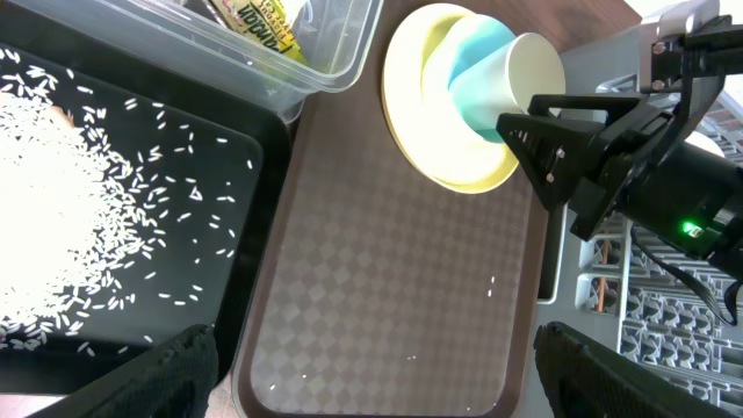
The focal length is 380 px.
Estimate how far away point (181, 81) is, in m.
0.244
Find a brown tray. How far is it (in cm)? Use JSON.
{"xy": [386, 334], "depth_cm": 33.2}
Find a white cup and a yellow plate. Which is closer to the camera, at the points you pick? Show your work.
White cup: at (519, 73), depth: about 30.0 cm
Yellow plate: at (424, 28), depth: about 35.8 cm
Depths: 30.0 < 35.8
Closer to the camera: white cup
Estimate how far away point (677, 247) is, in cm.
22.1
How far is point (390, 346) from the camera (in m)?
0.334
